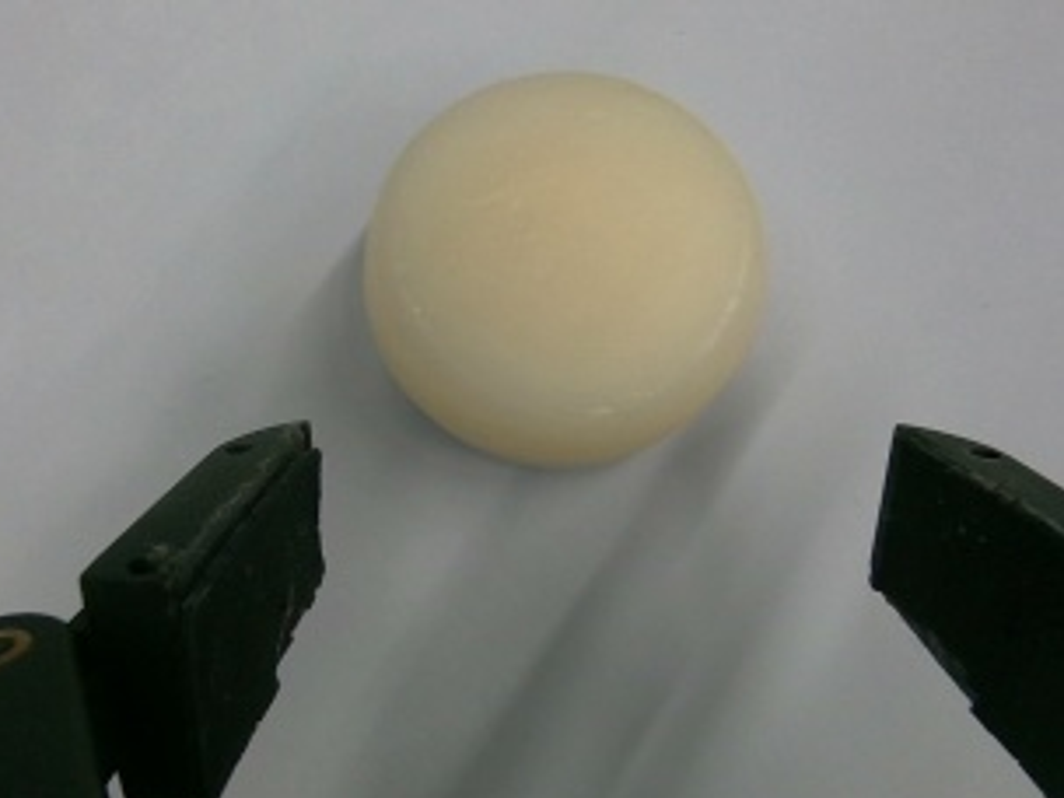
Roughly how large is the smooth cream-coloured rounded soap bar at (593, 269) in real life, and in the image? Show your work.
Physical span ≈ 6.6 cm
Edge pixels: (365, 269), (764, 269)
Span in the image = 764 - 365 = 399 px
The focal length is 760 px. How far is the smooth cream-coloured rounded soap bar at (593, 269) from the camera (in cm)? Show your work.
Distance = focal length · physical span / span in the image = 760 · 6.6 / 399 = 12.6 cm
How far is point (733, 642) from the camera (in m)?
0.143
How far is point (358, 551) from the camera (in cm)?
14.6
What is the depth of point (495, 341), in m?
0.120
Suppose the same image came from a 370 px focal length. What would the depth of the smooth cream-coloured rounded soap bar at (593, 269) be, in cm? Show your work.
Distance = focal length · physical span / span in the image = 370 · 6.6 / 399 = 6.1 cm
